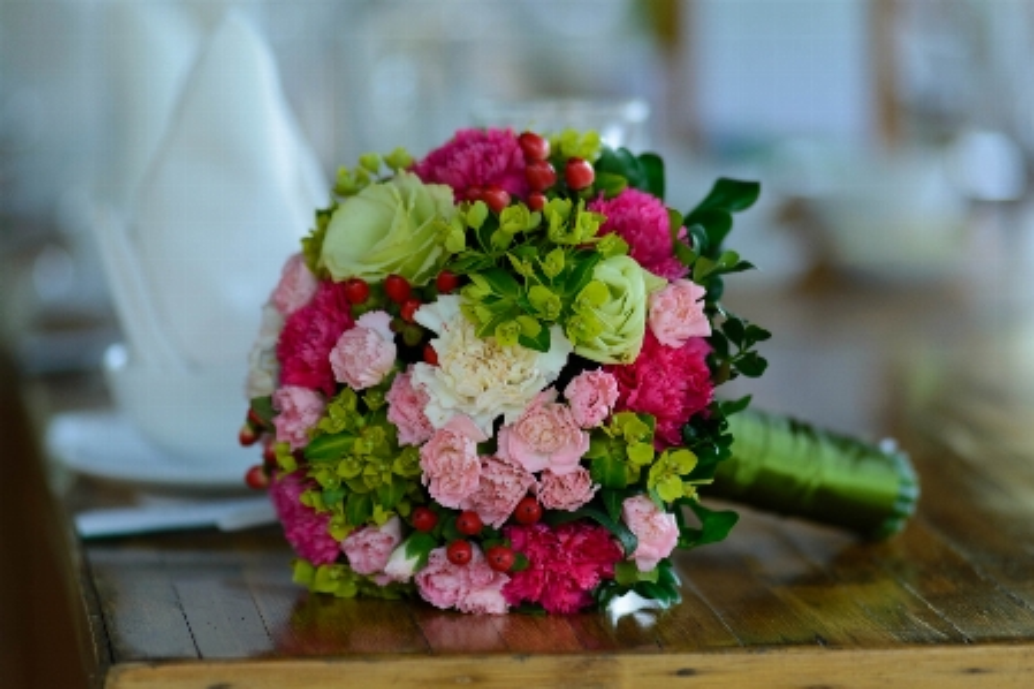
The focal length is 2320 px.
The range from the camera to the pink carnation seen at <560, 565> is 101 cm.
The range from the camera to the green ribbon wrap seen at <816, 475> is 114 cm.
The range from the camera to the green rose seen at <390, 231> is 101 cm.
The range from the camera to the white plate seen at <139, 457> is 130 cm.
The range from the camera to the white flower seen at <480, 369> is 97 cm.
